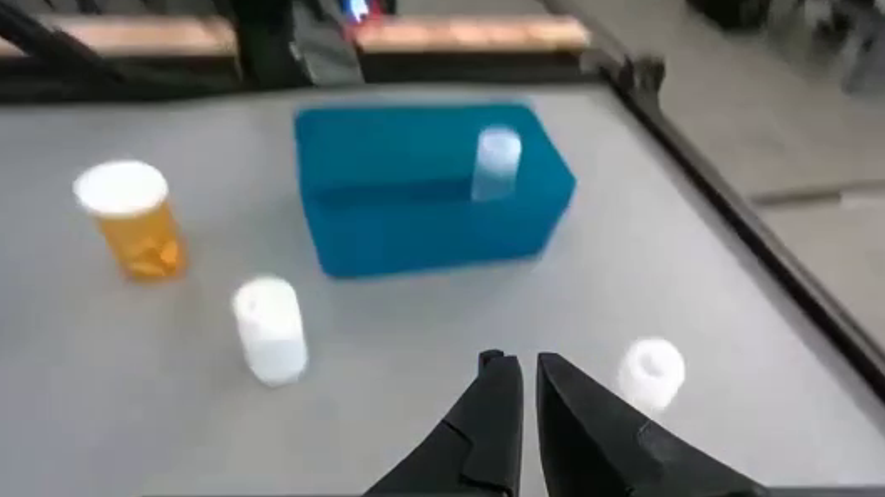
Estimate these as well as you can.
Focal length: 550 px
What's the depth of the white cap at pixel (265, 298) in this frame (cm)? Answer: Roughly 28.7 cm from the viewpoint.
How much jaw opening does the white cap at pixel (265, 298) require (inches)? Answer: I'd put it at 1.3 in.
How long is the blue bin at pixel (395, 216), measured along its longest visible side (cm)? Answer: Maybe 18.9 cm.
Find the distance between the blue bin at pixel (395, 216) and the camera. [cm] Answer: It's roughly 36.0 cm from the lens.
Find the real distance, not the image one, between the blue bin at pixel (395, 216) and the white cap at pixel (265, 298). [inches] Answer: Straight line: 4.2 in.
